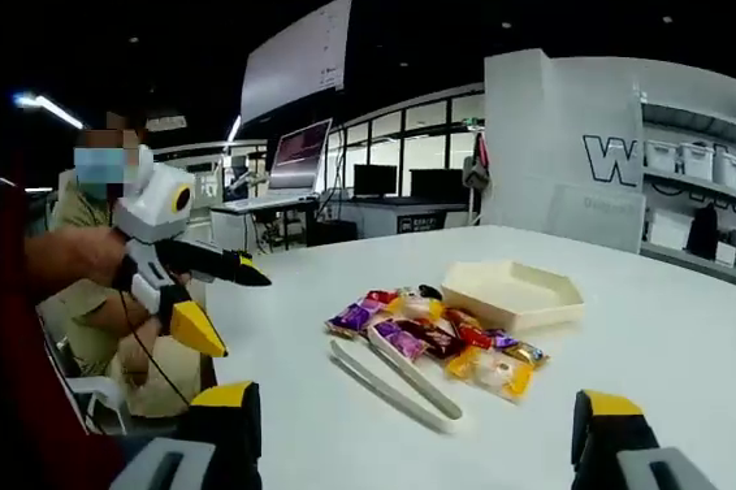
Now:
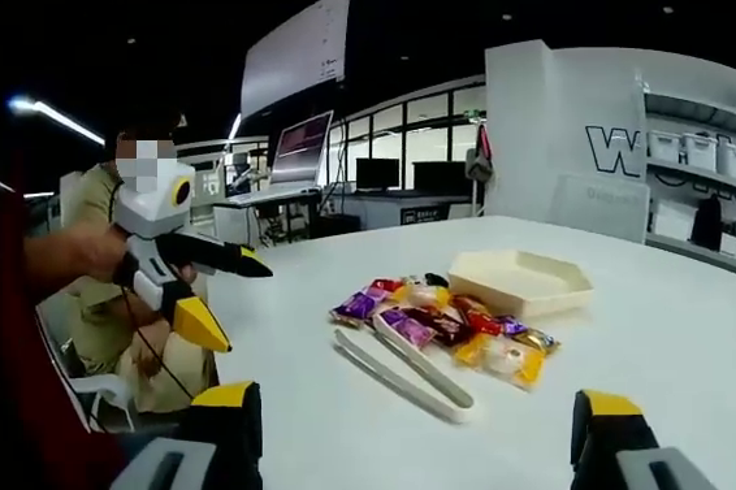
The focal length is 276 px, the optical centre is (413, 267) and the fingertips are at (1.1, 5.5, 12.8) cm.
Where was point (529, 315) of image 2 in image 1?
[520, 328]
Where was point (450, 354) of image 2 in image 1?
[442, 366]
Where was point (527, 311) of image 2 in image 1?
[517, 324]
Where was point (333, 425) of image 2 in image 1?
[328, 434]
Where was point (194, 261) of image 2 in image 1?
[193, 269]
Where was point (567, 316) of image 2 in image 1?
[558, 329]
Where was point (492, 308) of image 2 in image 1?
[483, 321]
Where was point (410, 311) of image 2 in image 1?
[403, 323]
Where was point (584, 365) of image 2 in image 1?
[573, 378]
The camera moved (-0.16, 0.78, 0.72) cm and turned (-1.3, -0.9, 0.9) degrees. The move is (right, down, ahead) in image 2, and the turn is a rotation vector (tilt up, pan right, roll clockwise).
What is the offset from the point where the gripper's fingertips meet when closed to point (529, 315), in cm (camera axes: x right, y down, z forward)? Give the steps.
In image 1: (520, 328)
Lens distortion: small
Corrected for the turn = (520, 328) rotated by (1.3, 0.9, -0.9) degrees = (525, 320)
Disparity in y = 320 − 315 = 5 px, too small to triangulate
Estimated depth ≈ 28.7 cm
Right of the camera ≈ 13.1 cm
Down from the camera ≈ 5.4 cm
Offset = (right, down, depth) − fingertips = (13.1, 5.4, 28.7) − (1.1, 5.5, 12.8) = (12.0, -0.1, 15.9) cm
Between the fingers? no
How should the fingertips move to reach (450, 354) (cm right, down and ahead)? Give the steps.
In image 1: (442, 366)
Lens distortion: small
Corrected for the turn = (442, 366) rotated by (1.3, 0.9, -0.9) degrees = (448, 359)
Disparity in y = 359 − 354 = 5 px, too small to triangulate
Estimated depth ≈ 23.9 cm
Right of the camera ≈ 3.4 cm
Down from the camera ≈ 7.9 cm
Offset = (right, down, depth) − fingertips = (3.4, 7.9, 23.9) − (1.1, 5.5, 12.8) = (2.3, 2.4, 11.1) cm
Between the fingers? no
